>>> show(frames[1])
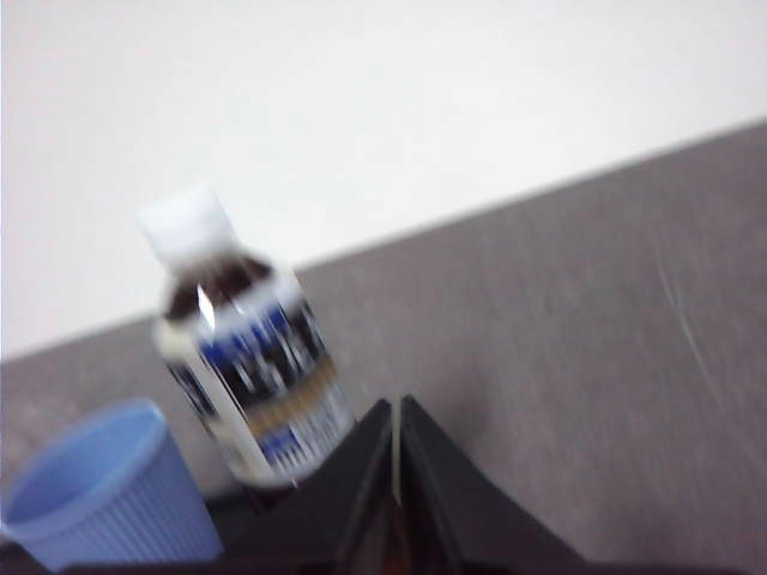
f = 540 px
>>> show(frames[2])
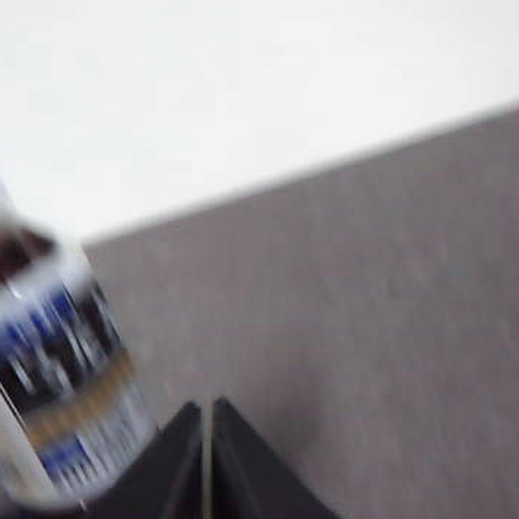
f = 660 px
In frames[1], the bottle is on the left.
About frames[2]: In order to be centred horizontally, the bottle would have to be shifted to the right.
